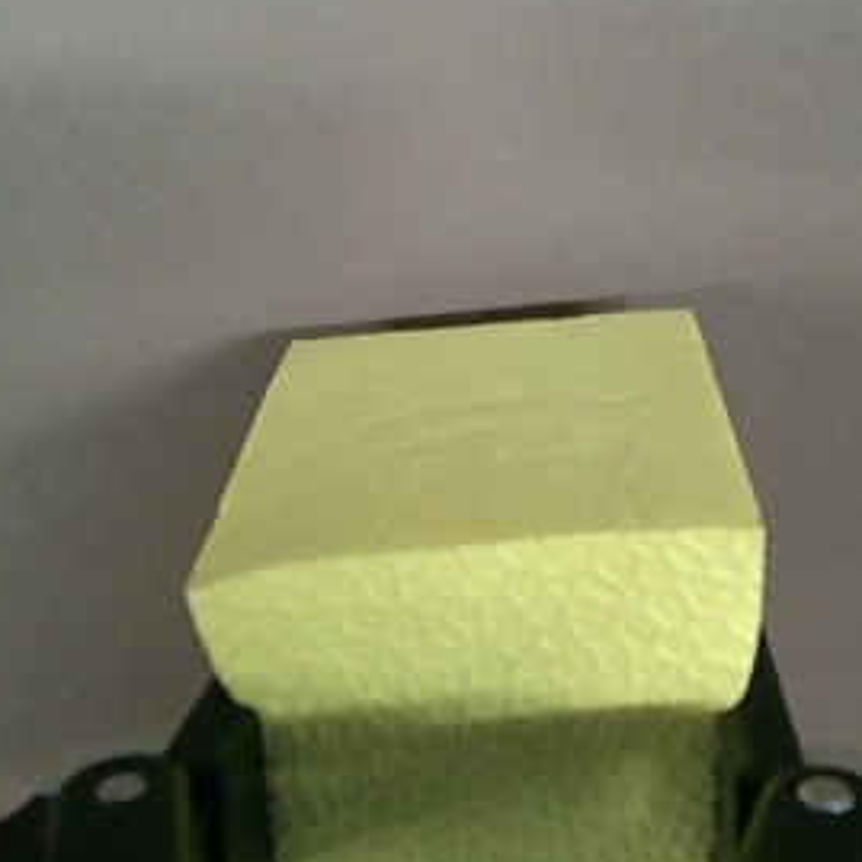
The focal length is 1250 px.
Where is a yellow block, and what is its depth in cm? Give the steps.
Position in the image: (479, 581)
Endpoints: (228, 683), (756, 643)
Span in the image = sqrt((756 - 228)^2 + (683 - 643)^2) = 530 px
Real span ≈ 5.6 cm
Distance = focal length * real span / span in the image = 1250 * 5.6 / 530 = 13.2 cm
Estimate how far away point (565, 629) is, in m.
0.131
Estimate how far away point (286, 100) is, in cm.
19.1
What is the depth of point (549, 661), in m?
0.132
